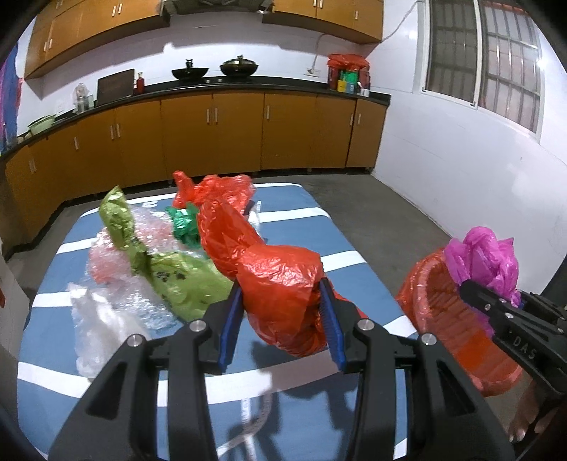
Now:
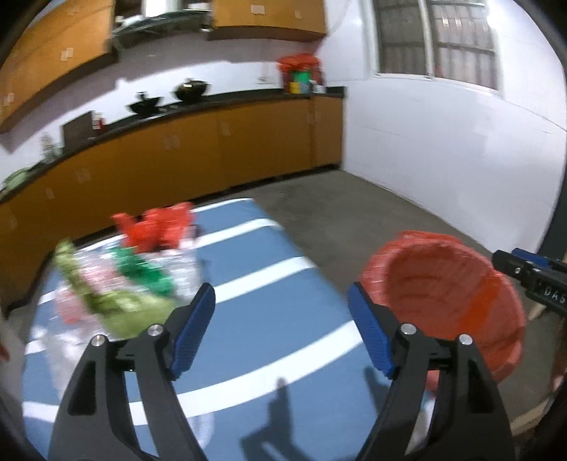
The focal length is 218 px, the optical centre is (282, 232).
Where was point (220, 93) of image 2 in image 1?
[266, 76]
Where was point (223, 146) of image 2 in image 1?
[262, 129]
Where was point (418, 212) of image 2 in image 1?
[438, 232]
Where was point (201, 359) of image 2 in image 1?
hidden
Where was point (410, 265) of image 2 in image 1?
[442, 278]
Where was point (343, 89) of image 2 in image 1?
[389, 97]
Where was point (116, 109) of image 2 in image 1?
[157, 72]
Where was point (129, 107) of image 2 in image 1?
[173, 72]
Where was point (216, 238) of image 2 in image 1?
[273, 217]
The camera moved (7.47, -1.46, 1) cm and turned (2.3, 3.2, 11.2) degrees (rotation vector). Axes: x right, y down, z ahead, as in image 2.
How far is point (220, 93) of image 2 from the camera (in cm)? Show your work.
Same point in image 1: (266, 76)
Lens distortion: too large to triangulate
Depth ≈ 172.1 cm
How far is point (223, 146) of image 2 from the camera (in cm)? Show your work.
Same point in image 1: (262, 129)
Lens distortion: too large to triangulate
Depth ≈ 150.7 cm
